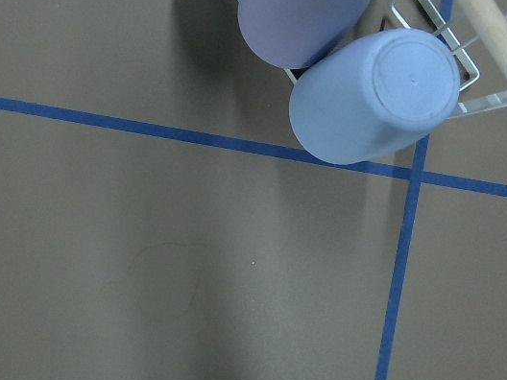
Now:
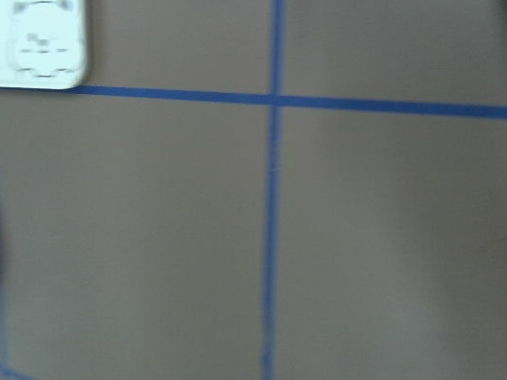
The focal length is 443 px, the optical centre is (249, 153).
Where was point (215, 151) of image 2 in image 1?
out of view
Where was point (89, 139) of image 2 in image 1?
out of view
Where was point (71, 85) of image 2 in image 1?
out of view
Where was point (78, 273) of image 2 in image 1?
out of view
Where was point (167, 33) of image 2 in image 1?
out of view
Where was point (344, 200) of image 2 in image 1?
[77, 192]
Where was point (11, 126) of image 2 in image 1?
out of view
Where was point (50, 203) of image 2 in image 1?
out of view
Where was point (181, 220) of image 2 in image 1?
out of view
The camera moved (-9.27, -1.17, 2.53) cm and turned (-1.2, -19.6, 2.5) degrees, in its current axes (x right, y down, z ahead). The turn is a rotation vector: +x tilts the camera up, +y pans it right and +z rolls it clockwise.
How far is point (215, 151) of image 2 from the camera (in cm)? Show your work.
Match in image 1: out of view, so can't triangulate
Estimated depth ≈ 42.7 cm
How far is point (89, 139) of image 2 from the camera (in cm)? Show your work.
Match in image 1: out of view, so can't triangulate
Estimated depth ≈ 47.8 cm
